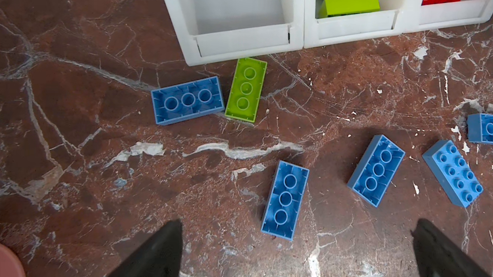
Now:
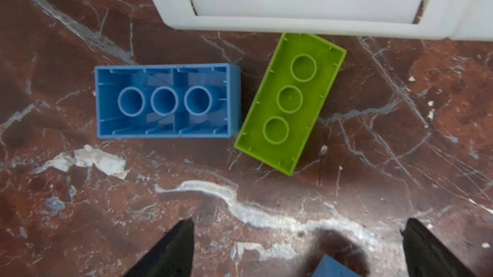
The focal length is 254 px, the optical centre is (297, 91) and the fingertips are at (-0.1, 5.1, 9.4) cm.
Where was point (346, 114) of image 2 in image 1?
[274, 92]
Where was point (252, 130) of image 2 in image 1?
[232, 106]
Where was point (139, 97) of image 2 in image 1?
[175, 100]
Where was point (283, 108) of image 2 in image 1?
[244, 93]
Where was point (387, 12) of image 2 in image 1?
[277, 42]
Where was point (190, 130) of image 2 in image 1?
[204, 110]
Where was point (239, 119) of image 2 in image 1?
[224, 103]
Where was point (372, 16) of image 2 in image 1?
[271, 44]
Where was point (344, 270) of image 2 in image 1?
[289, 162]
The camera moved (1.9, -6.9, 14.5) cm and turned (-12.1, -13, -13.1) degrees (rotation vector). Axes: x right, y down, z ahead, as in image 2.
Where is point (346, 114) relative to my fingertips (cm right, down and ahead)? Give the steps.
Match in image 1: (274, 92)
Lens distortion: small
With the camera's turn undone = (274, 92) rotated by (12.1, 13, 13.1) degrees = (338, 39)
Disparity in y = 39 − 114 = -75 px
Pixels from centre = 39 − 91 = -52 px
Depth = (focal length × move down − pixels from centre × move ahead) ÷ disparity = (254 × (-6.9) − (-52) × 14.5) ÷ (-75) = (-1752.6 − (-754)) ÷ (-75) = -998.6 ÷ (-75) = 13.3 cm
Right of the camera = (x − centre x) × depth ÷ focal length = (346 − 297) × 13.3 ÷ 254 = 2.6 cm
Down from the camera = (y − centre y) × depth ÷ focal length = (114 − 91) × 13.3 ÷ 254 = 1.2 cm
From the fingertips = (right, down, depth) − fingertips = (2.6, 1.2, 13.3) − (-0.1, 5.1, 9.4) = (2.7, -3.9, 3.9) cm
Would closing now pinch that exact spot? no
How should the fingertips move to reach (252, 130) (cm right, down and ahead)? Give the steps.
Match in image 1: (232, 106)
Lens distortion: small
With the camera's turn undone = (232, 106) rotated by (12.1, 13, 13.1) degrees = (295, 44)
Disparity in y = 44 − 130 = -86 px
Pixels from centre = 44 − 91 = -47 px
Depth = (focal length × move down − pixels from centre × move ahead) ÷ disparity = (254 × (-6.9) − (-47) × 14.5) ÷ (-86) = (-1752.6 − (-681.5)) ÷ (-86) = -1071.1 ÷ (-86) = 12.5 cm
Right of the camera = (x − centre x) × depth ÷ focal length = (252 − 297) × 12.5 ÷ 254 = -2.2 cm
Down from the camera = (y − centre y) × depth ÷ focal length = (130 − 91) × 12.5 ÷ 254 = 1.9 cm
From the fingertips = (right, down, depth) − fingertips = (-2.2, 1.9, 12.5) − (-0.1, 5.1, 9.4) = (-2.1, -3.2, 3.1) cm
Would closing now pinch that exact spot? no
